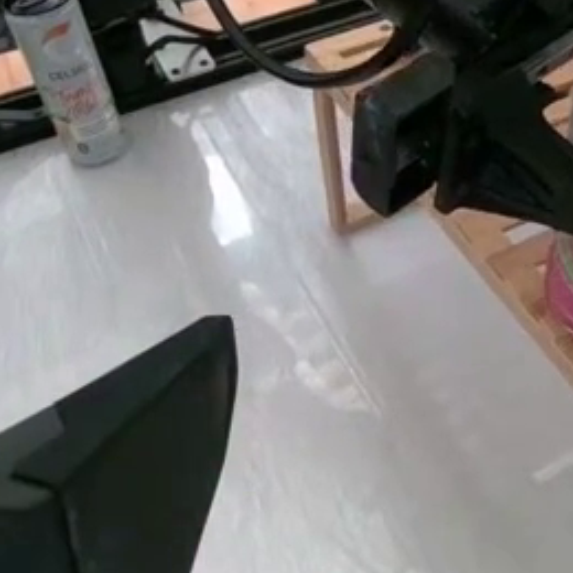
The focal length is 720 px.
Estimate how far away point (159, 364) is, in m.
0.09
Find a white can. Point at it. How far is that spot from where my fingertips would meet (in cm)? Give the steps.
Where the fingertips would meet: pixel (451, 357), depth: about 10.9 cm
White can: pixel (42, 7), depth: about 58.2 cm
Forward = object depth - fingertip depth = 58.2 - 10.9 = 47.3 cm
Right of the fingertips: about -28.5 cm
Down from the fingertips: about -20.3 cm
Straight-line distance = sqrt(forward^2 + right^2 + down^2) = sqrt(47.3^2 + (-28.5)^2 + (-20.3)^2) = 58.8 cm
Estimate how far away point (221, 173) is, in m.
0.66
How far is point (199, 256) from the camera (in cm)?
58.5
